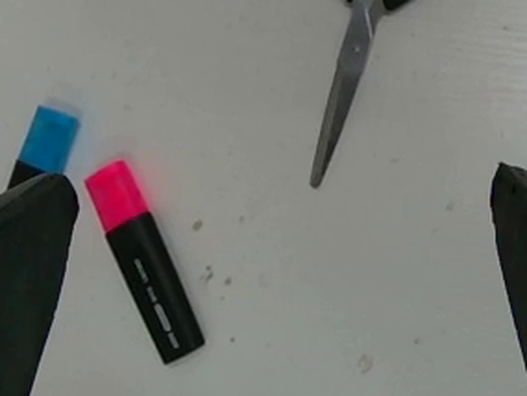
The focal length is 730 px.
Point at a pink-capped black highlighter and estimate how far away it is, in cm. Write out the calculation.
Position in the image: (132, 234)
Edges: (103, 168), (185, 354)
Apparent span = sqrt((185 - 103)**2 + (354 - 168)**2) = 203 px
Physical span ~ 10.3 cm
Distance from the camera = focal length * physical span / apparent span = 730 * 10.3 / 203 = 37.0 cm
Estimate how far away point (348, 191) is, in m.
0.36
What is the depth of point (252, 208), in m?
0.37
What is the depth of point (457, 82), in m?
0.36
